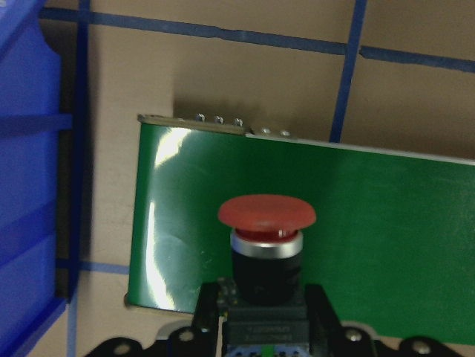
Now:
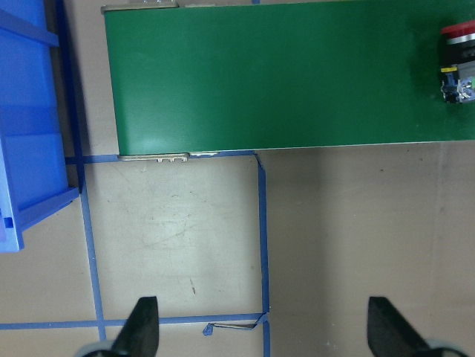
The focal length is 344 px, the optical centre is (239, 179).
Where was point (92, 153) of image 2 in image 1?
[91, 259]
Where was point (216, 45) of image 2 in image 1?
[282, 191]
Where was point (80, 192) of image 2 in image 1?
[69, 302]
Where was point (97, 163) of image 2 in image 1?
[96, 273]
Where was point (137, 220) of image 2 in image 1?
hidden
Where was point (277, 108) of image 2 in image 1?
[345, 280]
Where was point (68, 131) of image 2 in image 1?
[66, 229]
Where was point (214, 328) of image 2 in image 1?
out of view
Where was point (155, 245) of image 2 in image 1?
out of view
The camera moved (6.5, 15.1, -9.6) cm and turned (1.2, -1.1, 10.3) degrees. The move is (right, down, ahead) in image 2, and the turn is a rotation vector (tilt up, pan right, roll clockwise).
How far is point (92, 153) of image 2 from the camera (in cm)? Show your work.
Match in image 1: (91, 259)
Lens distortion: small
Without the rotation = (91, 259) rotated by (-1.2, 1.1, -10.3) degrees = (115, 291)
Disparity in y = 291 - 153 = 138 px
Pixels from centre = 291 - 179 = 112 px
Depth = (focal length · move down - pixels from centre · move ahead) / disparity = (344 · 15.1 - 112 · (-9.6)) / 138 = (5194.4 - (-1075.2)) / 138 = 6269.6 / 138 = 45.4 cm
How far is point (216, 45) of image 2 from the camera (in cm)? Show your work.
Match in image 1: (282, 191)
Lens distortion: small
Without the rotation = (282, 191) rotated by (-1.2, 1.1, -10.3) degrees = (291, 190)
Disparity in y = 190 - 45 = 145 px
Pixels from centre = 190 - 179 = 11 px
Depth = (focal length · move down - pixels from centre · move ahead) / disparity = (344 · 15.1 - 11 · (-9.6)) / 145 = (5194.4 - (-105.6)) / 145 = 5300 / 145 = 36.6 cm
